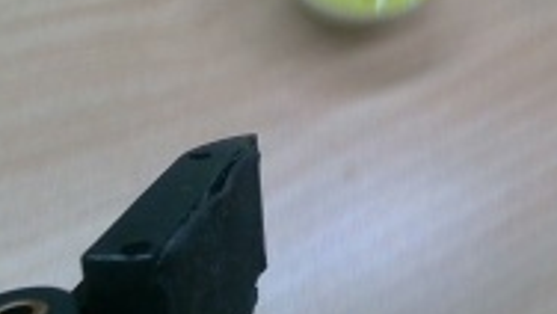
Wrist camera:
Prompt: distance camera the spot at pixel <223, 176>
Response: That's 8.8 centimeters.

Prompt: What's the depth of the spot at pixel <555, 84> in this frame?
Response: The spot at pixel <555, 84> sits about 18.3 centimeters away.

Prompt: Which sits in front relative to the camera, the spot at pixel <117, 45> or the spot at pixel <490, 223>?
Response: The spot at pixel <490, 223> is closest.

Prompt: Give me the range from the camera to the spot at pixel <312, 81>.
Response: Looks like 18.7 centimeters.

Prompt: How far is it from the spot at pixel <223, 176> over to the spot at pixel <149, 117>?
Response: Looks like 9.9 centimeters.

